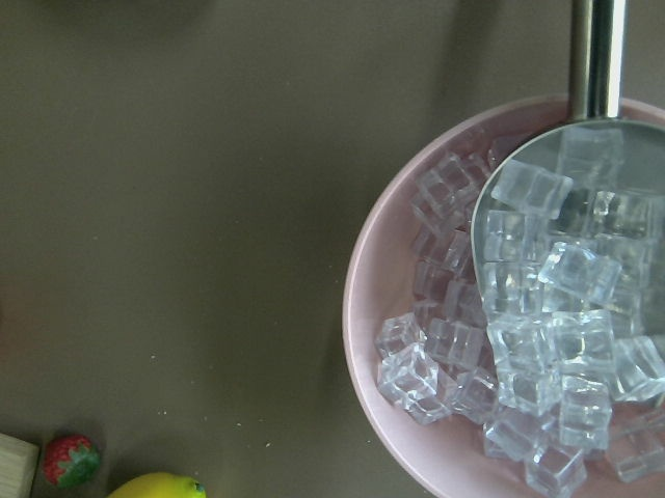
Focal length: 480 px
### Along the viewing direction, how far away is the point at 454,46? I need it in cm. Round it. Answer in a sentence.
The picture puts the point at 454,46 at a depth of 30 cm.

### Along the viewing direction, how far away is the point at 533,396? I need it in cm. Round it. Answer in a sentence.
The picture puts the point at 533,396 at a depth of 23 cm.

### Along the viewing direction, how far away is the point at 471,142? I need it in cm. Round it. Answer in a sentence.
The picture puts the point at 471,142 at a depth of 23 cm.

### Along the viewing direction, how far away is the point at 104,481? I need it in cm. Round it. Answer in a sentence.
The picture puts the point at 104,481 at a depth of 34 cm.

